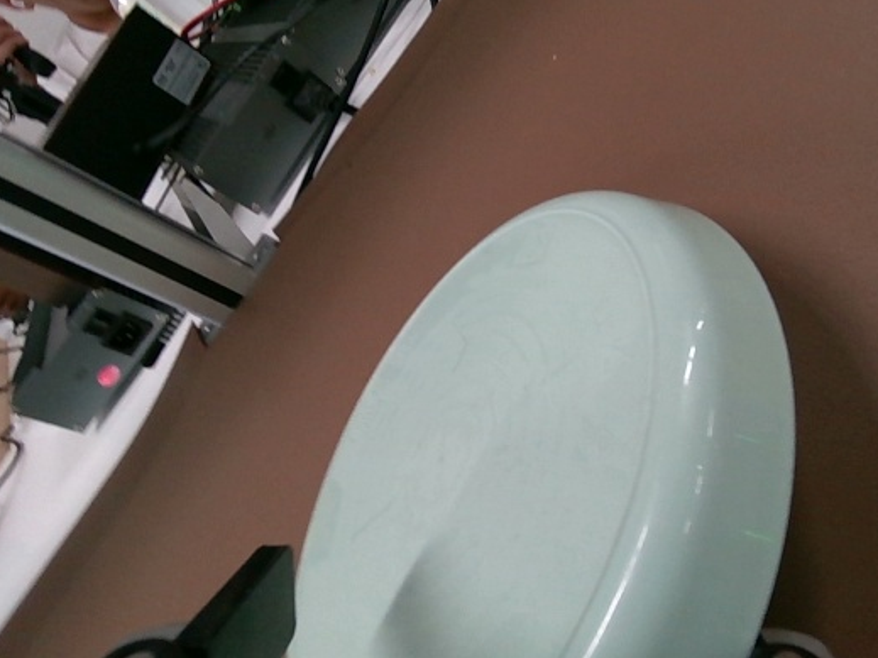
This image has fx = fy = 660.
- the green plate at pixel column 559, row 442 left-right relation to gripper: right
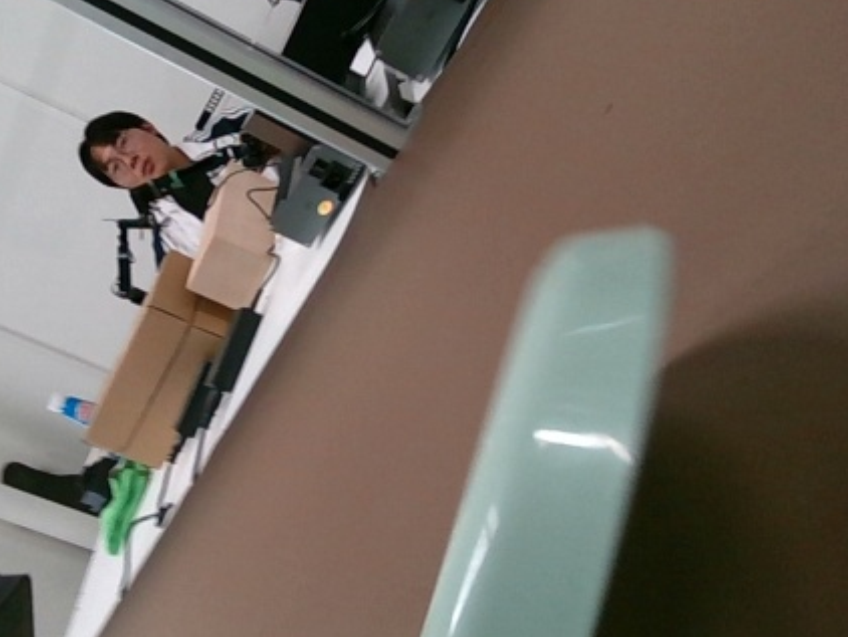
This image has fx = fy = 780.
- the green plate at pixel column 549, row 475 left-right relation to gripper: right
